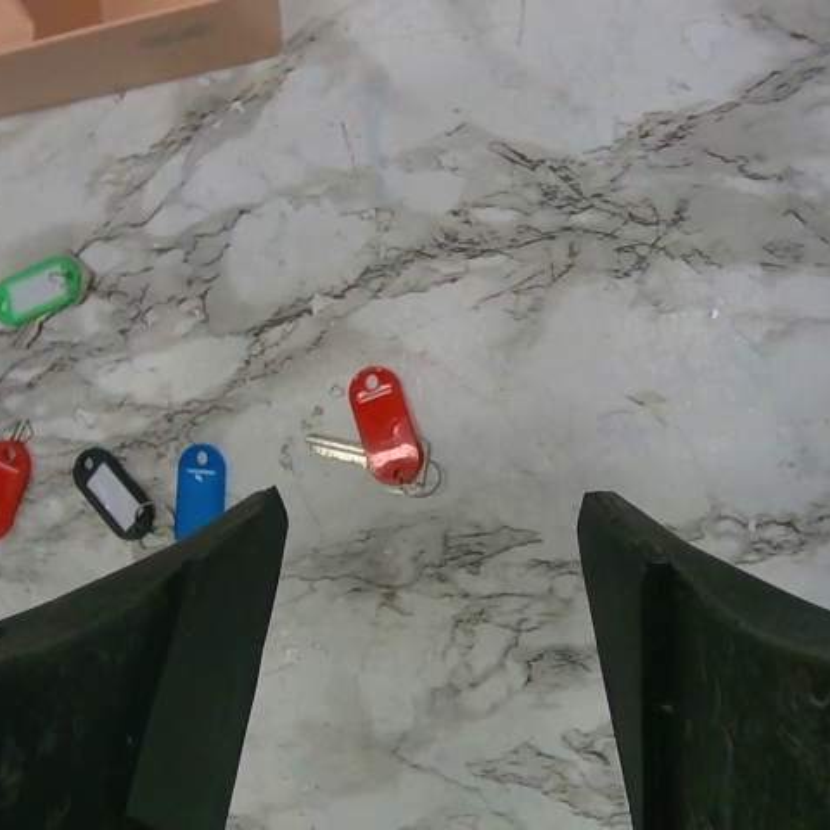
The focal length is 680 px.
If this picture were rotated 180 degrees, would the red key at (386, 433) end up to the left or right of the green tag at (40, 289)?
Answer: left
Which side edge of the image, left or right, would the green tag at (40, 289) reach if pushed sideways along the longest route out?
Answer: right
